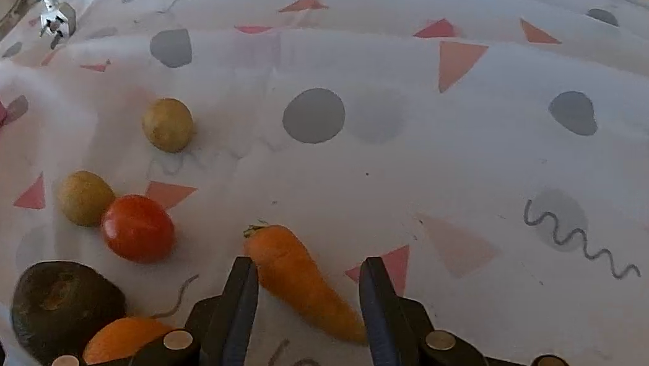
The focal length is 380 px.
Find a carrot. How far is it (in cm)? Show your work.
Position in the image: (304, 282)
Endpoints: (285, 304), (323, 274)
Span in the image = sqrt((323 - 285)^2 + (304 - 274)^2) = 48 px
True span ≈ 1.7 cm
Depth = focal length * true span / span in the image = 380 * 1.7 / 48 = 13.5 cm
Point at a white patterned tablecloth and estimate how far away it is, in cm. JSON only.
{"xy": [440, 118], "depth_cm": 17.5}
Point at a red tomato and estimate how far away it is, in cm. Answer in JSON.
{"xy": [138, 227], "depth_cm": 13.2}
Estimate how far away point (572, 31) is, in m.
0.207
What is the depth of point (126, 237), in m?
0.132
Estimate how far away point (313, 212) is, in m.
0.156
